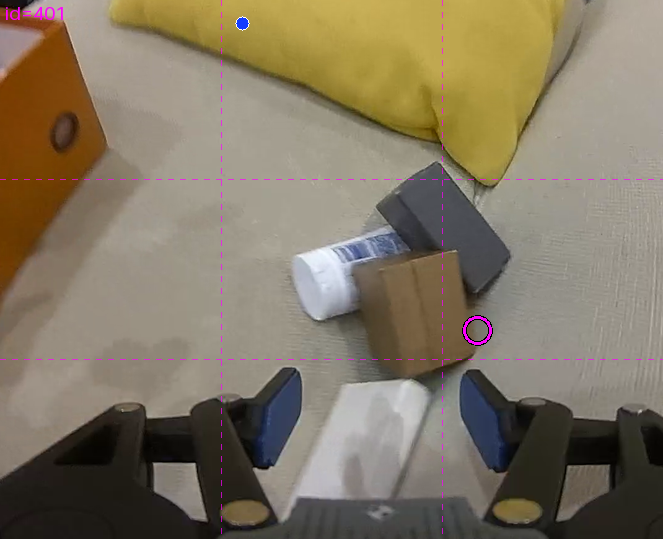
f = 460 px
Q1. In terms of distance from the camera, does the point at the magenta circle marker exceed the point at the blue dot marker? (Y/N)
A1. N.

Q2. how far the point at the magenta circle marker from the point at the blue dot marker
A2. About 31.2 cm.

